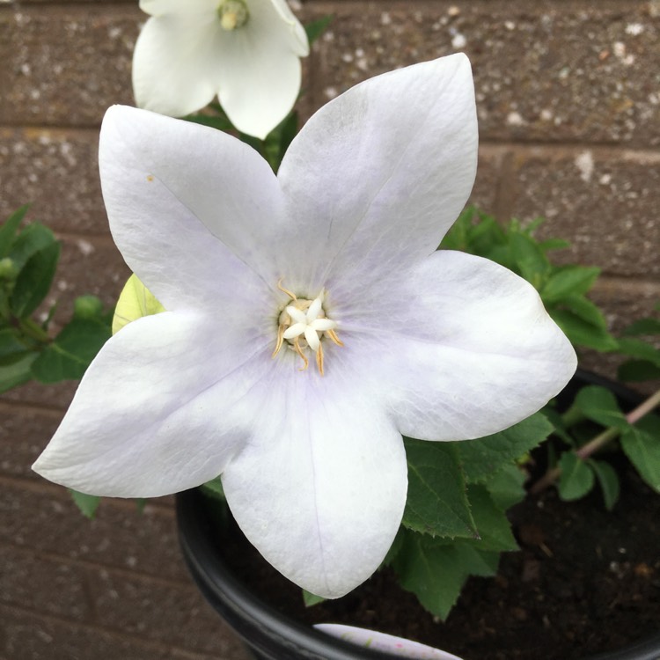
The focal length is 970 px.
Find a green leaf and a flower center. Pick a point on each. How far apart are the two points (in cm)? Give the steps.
Green leaf: at (436, 491), depth ≈ 13.1 cm
Flower center: at (304, 327), depth ≈ 12.1 cm
Offset in the image plane ≈ 2.8 cm
Depth offset = 13.1 − 12.1 = 1.0 cm
Total distance = √(offset in the image plane² + depth offset²) = √(2.8² + 1.0²) = 3.0 cm
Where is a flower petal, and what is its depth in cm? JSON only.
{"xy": [380, 173], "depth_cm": 11.4}
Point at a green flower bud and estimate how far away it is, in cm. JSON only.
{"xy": [134, 304], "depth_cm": 12.3}
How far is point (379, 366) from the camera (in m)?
0.125
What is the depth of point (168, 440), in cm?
11.5
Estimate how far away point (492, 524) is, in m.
0.154
